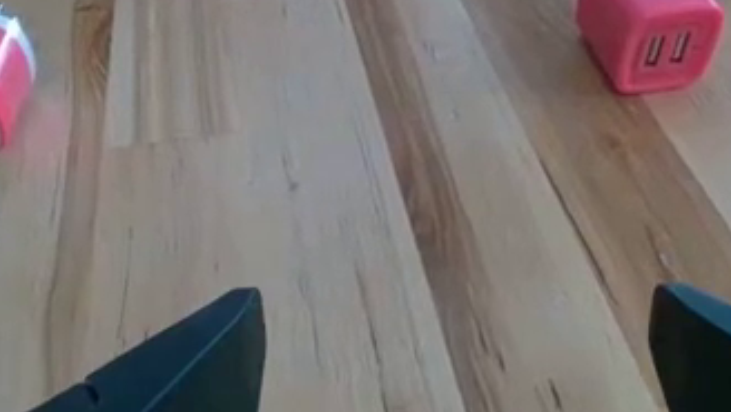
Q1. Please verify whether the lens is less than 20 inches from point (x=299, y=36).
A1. Yes.

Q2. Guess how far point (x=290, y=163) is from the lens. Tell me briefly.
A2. The depth of point (x=290, y=163) is 22.3 centimetres.

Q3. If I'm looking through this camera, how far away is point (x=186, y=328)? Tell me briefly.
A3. The distance from the camera to point (x=186, y=328) is 9.0 centimetres.

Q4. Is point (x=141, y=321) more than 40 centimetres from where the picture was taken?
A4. No.

